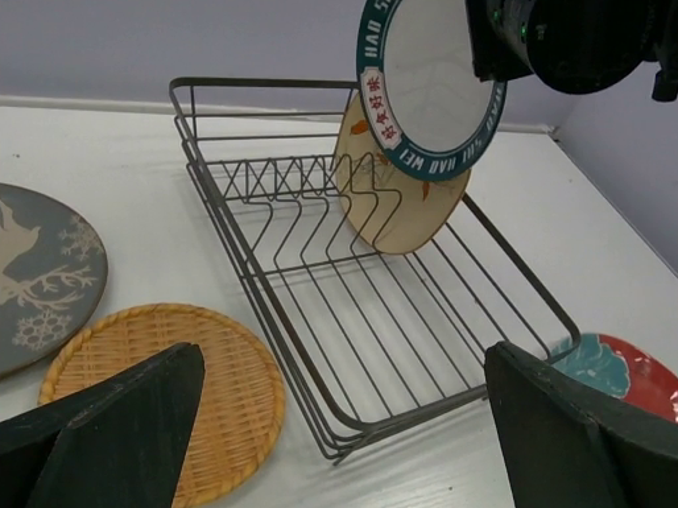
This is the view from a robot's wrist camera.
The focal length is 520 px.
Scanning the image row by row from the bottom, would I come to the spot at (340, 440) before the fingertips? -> yep
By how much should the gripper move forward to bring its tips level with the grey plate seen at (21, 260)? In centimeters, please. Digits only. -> 21.8
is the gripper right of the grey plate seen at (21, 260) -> yep
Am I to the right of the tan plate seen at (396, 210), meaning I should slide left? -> nope
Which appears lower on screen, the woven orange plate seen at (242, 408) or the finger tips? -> the woven orange plate seen at (242, 408)
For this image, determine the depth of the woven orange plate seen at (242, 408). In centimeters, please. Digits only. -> 41.3
